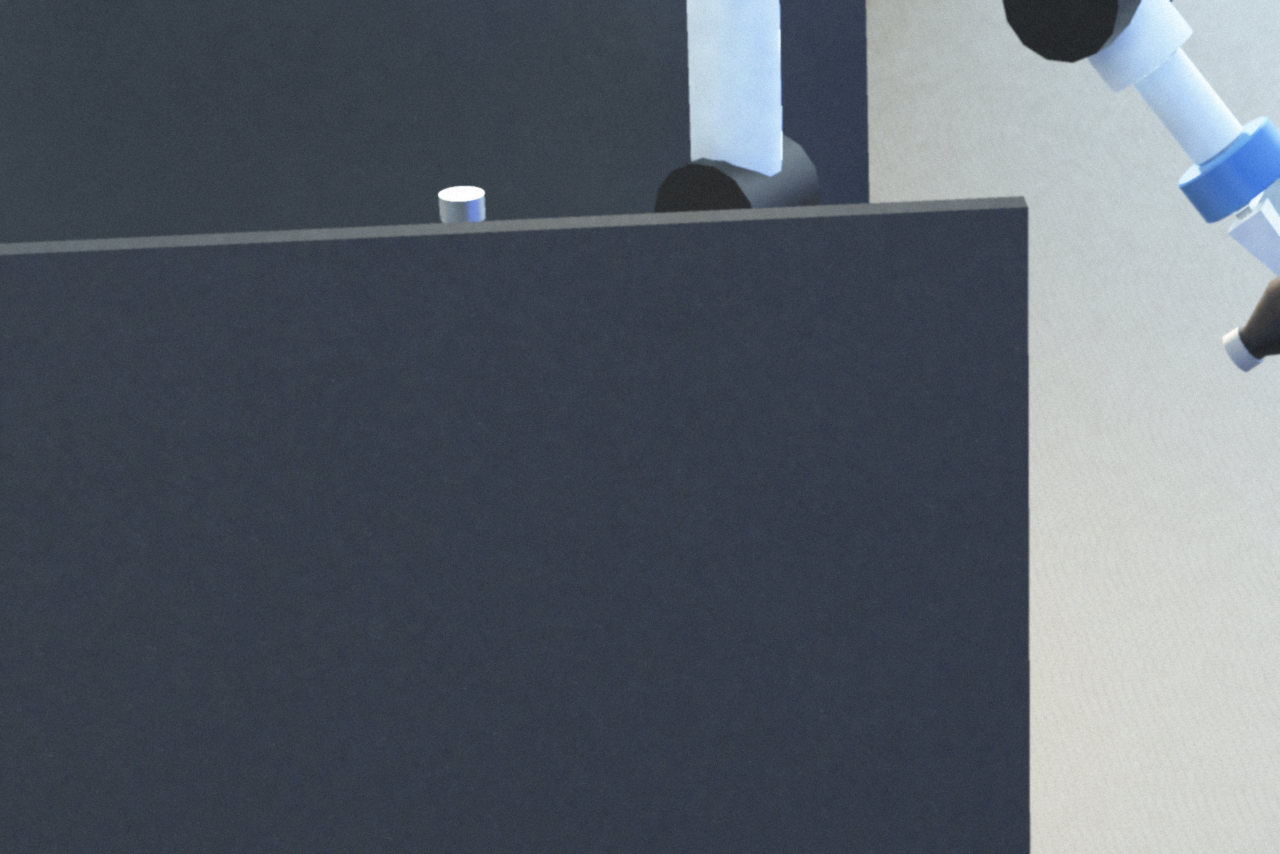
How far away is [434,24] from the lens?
11.081ft

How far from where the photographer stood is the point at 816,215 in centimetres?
235.5

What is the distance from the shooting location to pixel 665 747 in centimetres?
246.5

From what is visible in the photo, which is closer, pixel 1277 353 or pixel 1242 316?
pixel 1277 353

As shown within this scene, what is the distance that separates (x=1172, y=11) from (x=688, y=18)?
40.0 cm

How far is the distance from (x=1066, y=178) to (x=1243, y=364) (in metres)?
3.029

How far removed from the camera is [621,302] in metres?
2.367

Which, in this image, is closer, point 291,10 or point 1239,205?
point 1239,205

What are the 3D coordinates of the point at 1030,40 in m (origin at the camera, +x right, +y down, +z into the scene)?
(0.268, -0.266, 2.895)

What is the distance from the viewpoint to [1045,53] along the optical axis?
289.2cm

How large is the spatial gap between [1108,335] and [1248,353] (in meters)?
2.403

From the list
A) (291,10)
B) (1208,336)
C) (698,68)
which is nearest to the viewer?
(698,68)

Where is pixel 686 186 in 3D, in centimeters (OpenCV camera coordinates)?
(3.5, -17.9, 314.3)

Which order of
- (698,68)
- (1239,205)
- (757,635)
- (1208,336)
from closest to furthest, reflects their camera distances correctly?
(757,635)
(1239,205)
(698,68)
(1208,336)

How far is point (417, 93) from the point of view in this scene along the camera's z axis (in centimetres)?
339.7

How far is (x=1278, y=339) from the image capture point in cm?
293.8

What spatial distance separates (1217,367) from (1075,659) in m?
0.905

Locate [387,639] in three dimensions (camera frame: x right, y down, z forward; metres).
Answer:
(-0.146, 0.123, 2.434)

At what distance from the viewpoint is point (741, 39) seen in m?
3.102

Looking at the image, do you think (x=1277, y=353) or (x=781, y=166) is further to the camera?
(x=781, y=166)

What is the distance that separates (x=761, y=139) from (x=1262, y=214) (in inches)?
16.88

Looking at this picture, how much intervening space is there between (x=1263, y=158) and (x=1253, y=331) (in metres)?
0.132

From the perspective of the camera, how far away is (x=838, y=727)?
2465 mm
